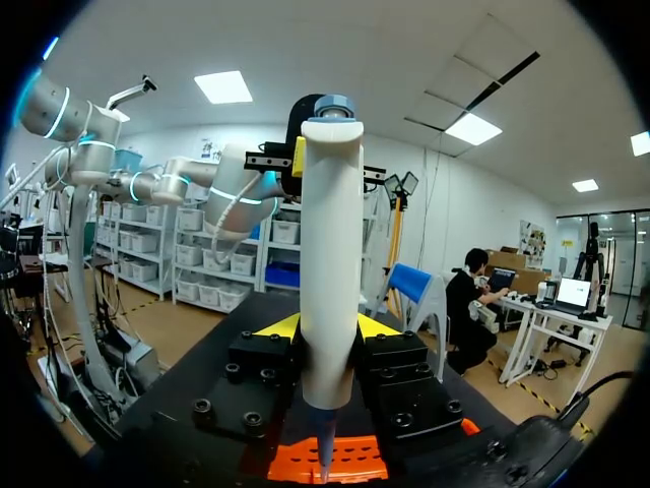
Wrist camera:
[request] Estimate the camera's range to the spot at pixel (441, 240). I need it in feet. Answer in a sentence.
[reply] The depth of the spot at pixel (441, 240) is 9.4 feet.
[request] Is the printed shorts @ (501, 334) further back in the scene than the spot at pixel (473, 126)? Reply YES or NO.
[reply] No printed shorts in view, so I can't say.
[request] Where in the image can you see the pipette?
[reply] (330, 234)
